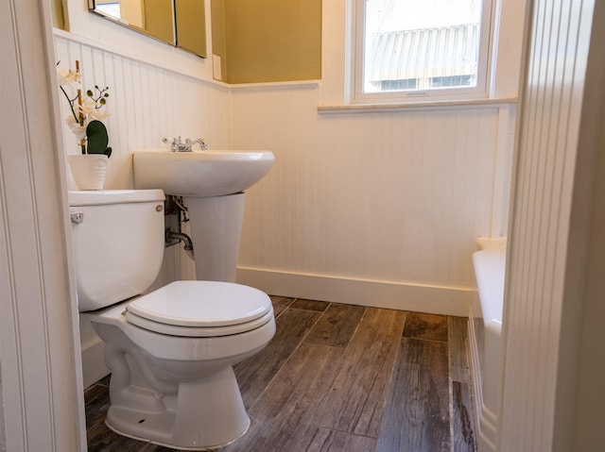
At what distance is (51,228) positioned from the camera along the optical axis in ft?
1.92

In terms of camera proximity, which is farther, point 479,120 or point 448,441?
point 479,120

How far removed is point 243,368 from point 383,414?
569 millimetres

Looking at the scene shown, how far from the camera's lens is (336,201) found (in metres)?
2.21

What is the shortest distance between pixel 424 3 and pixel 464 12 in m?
0.20

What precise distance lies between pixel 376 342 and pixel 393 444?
2.18 ft

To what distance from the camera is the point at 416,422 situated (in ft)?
4.17

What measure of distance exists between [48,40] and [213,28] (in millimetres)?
1777

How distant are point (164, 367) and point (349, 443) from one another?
1.85 feet

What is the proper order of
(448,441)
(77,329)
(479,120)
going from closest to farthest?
(77,329), (448,441), (479,120)

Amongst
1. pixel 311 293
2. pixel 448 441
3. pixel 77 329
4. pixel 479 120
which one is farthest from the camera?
pixel 311 293

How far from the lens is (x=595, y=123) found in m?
0.29

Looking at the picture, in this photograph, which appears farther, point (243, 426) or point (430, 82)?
point (430, 82)

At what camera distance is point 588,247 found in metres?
0.30

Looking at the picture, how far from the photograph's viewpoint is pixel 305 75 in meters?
2.19

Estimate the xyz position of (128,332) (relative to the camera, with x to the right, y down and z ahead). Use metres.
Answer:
(-0.48, 0.30, 1.14)

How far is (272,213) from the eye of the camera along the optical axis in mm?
2346

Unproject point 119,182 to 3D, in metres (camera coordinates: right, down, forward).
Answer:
(-0.69, -0.16, 1.55)

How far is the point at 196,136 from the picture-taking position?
2010mm

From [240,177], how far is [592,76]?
1321 millimetres

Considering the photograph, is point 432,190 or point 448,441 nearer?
point 448,441

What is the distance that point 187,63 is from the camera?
1944mm

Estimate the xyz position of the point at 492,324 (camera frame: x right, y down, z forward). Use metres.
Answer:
(0.49, 0.25, 1.06)
